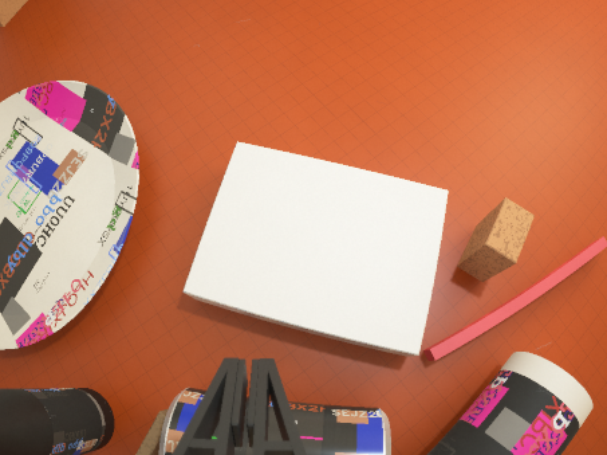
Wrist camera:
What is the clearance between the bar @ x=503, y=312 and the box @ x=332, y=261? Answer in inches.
0.4 inches
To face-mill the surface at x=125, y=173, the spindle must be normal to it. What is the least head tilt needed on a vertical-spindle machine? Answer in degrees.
33 deg
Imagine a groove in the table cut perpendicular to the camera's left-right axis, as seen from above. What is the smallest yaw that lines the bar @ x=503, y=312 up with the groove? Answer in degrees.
71 deg
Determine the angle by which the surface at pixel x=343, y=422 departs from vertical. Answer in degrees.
36 deg
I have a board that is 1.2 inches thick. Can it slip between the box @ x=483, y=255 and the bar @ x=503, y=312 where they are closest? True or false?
false
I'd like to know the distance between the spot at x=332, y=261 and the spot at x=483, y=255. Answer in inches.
3.8 inches
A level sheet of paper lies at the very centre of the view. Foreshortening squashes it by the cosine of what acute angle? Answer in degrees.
19 deg
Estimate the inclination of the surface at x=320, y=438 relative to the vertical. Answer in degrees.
58 deg
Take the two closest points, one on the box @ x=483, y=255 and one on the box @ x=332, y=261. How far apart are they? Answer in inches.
0.9 inches
